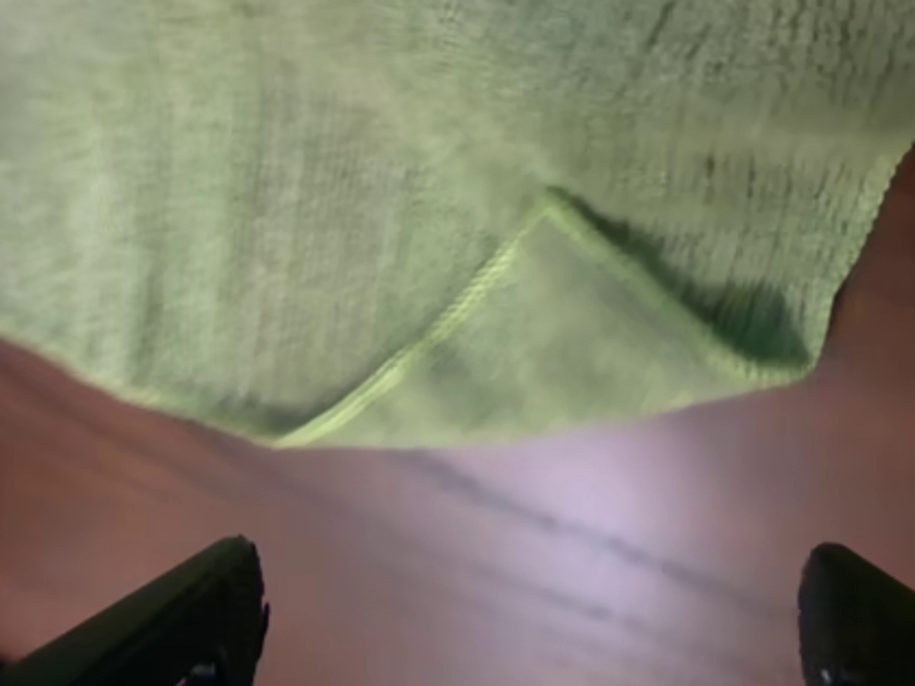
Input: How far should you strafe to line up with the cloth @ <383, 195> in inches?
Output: 1.4 inches left
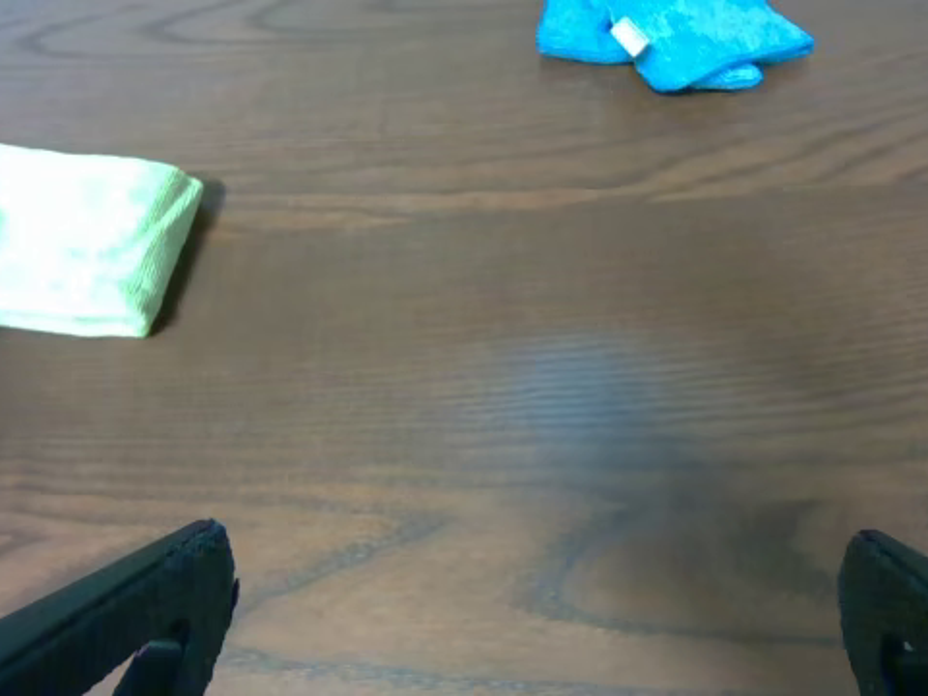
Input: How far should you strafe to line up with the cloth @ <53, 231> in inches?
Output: 10.5 inches left
